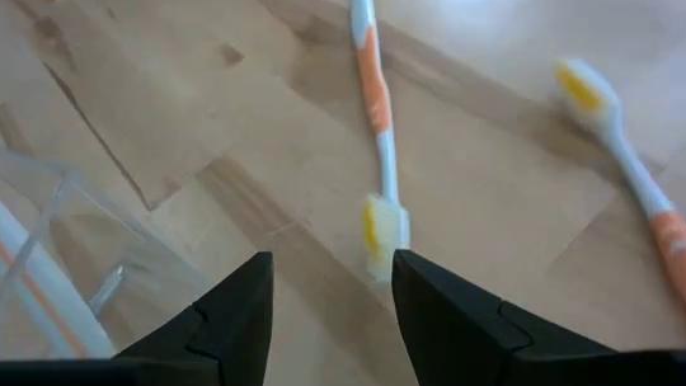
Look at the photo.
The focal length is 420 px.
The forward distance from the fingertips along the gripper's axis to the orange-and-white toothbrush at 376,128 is 8.2 centimeters.
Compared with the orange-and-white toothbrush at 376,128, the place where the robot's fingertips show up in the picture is lower.
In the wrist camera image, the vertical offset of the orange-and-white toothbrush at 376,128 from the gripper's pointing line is 2.3 centimeters up.
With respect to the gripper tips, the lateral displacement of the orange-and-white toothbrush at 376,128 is 2.2 centimeters to the right.
